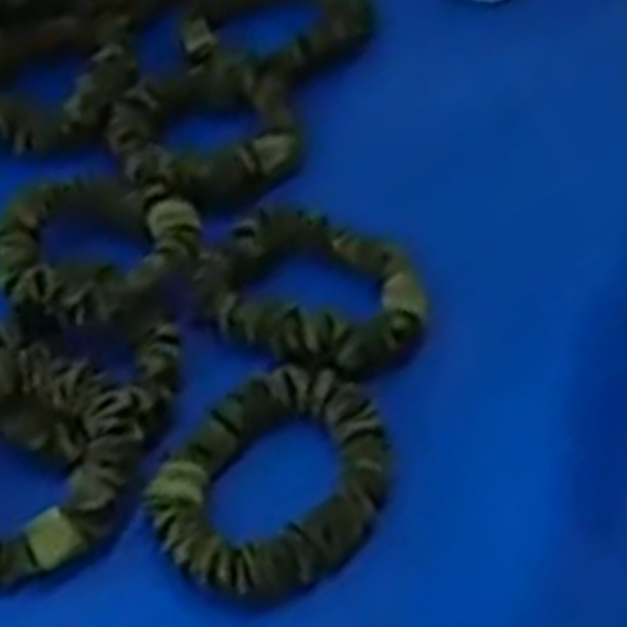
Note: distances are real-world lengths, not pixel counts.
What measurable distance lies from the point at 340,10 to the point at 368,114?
0.040 metres

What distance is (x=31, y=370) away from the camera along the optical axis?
16.42 inches

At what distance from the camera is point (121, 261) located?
1.541ft

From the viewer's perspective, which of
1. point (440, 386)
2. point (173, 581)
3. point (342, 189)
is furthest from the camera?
point (342, 189)

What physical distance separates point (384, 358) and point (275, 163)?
3.45 inches

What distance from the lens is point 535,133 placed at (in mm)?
523

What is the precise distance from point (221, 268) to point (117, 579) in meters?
0.106

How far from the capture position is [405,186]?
1.745ft

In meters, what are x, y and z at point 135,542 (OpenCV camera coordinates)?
(-0.048, 0.062, 0.403)

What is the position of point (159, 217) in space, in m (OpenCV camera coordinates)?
(-0.049, -0.030, 0.467)

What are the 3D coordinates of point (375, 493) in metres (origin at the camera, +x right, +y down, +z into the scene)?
(0.017, 0.050, 0.412)

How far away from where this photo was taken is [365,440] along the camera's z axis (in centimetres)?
42.4

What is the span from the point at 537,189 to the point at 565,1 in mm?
96

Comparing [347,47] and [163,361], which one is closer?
[163,361]

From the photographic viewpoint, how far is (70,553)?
40.0 cm

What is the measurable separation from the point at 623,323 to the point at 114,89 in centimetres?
19.2

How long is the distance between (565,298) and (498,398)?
0.040m

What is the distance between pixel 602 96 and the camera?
0.524 metres

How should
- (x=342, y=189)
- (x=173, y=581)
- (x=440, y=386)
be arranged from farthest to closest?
1. (x=342, y=189)
2. (x=440, y=386)
3. (x=173, y=581)

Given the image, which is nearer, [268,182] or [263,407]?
[263,407]

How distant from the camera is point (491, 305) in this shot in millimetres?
497

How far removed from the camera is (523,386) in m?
0.474
